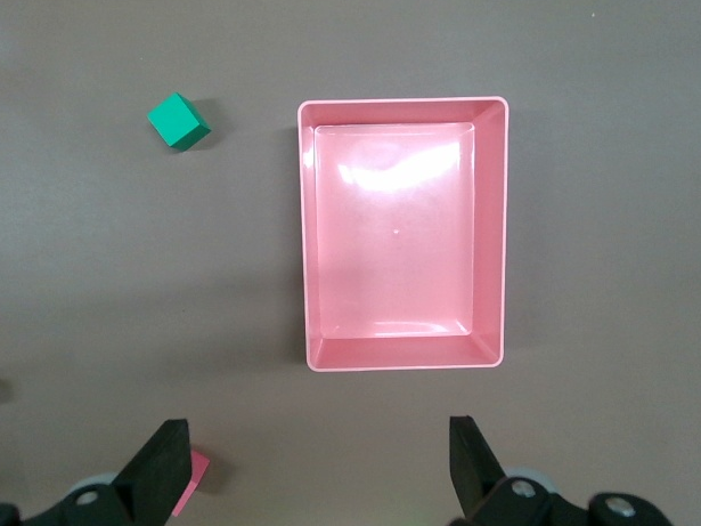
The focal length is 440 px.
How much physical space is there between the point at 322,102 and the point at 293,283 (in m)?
0.254

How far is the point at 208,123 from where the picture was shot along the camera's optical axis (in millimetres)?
597

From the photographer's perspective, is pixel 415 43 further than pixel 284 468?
No

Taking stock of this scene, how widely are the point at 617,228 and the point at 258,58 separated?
549mm

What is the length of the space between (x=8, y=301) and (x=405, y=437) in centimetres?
61.6

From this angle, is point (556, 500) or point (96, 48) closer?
point (556, 500)

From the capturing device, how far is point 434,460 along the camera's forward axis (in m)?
0.671

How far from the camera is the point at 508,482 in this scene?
0.354 ft

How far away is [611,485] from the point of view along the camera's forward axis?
67.8 cm

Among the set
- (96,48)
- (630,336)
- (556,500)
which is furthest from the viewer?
(630,336)

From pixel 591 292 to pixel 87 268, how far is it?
72.5 centimetres

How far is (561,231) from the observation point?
0.620 m

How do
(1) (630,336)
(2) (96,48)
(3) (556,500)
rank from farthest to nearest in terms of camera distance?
(1) (630,336) → (2) (96,48) → (3) (556,500)

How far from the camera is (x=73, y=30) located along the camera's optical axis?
1.898 ft

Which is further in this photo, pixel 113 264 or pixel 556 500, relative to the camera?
pixel 113 264

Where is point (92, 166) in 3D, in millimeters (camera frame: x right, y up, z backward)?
(-357, 134, -605)

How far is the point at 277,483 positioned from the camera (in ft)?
2.219

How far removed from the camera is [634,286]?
0.632m

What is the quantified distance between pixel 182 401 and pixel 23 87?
48.8 cm

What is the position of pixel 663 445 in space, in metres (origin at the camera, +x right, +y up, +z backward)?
(0.478, -0.279, -0.668)

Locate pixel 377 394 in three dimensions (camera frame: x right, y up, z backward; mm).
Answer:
(40, -195, -655)

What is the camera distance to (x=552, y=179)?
609mm

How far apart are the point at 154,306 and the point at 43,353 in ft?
0.604
